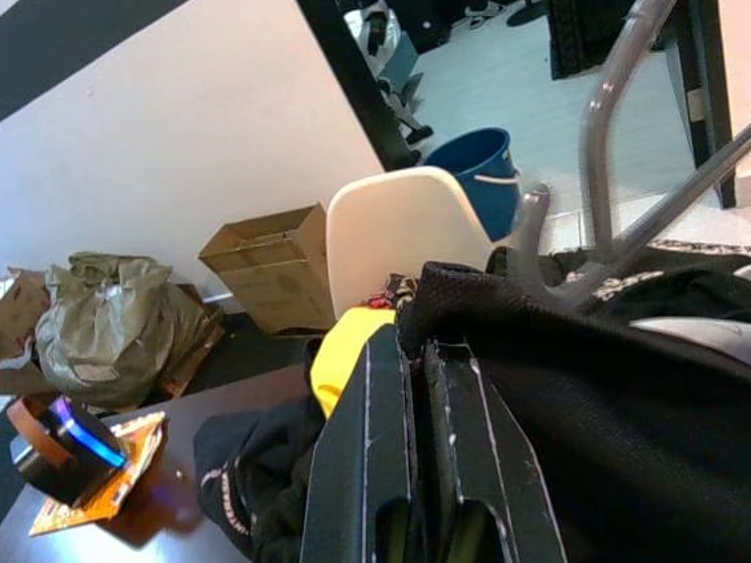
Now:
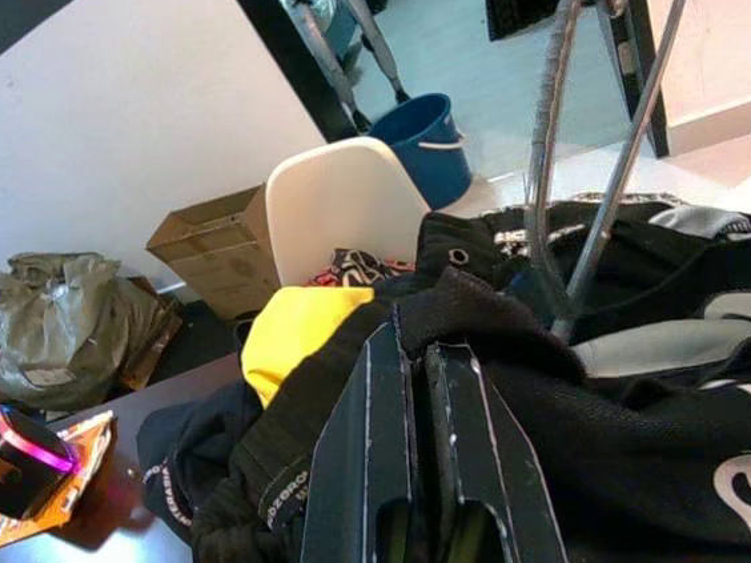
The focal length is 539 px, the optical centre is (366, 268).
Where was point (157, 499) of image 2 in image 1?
[215, 504]
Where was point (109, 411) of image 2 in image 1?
[162, 412]
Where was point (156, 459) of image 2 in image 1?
[215, 464]
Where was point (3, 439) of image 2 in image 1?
[64, 428]
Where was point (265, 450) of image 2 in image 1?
hidden
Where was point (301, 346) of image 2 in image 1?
hidden
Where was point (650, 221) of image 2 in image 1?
[735, 273]
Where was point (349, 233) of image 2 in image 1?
[407, 260]
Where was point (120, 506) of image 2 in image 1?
[166, 506]
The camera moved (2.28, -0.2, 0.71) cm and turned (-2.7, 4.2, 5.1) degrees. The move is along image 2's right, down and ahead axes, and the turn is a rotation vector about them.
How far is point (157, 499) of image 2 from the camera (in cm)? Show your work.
In image 1: (215, 504)
Lens distortion: small
Without the rotation = (215, 504) rotated by (2.7, -4.2, -5.1) degrees = (196, 493)
Parallax in x = 196 − 157 = 39 px
Pixels from centre = 196 − 366 = -170 px
Depth = (focal length × move right − pixels from centre × move ahead) ÷ parallax = (539 × 2.28 − (-170) × 0.71) ÷ 39 = (1228.92 − (-120.7)) ÷ 39 = 1349.62 ÷ 39 = 34.6 cm
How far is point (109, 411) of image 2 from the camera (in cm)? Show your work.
In image 1: (162, 412)
Lens distortion: small
Without the rotation = (162, 412) rotated by (2.7, -4.2, -5.1) degrees = (131, 409)
Parallax in x = 131 − 109 = 22 px
Pixels from centre = 131 − 366 = -235 px
Depth = (focal length × move right − pixels from centre × move ahead) ÷ parallax = (539 × 2.28 − (-235) × 0.71) ÷ 22 = (1228.92 − (-166.85)) ÷ 22 = 1395.77 ÷ 22 = 63.4 cm
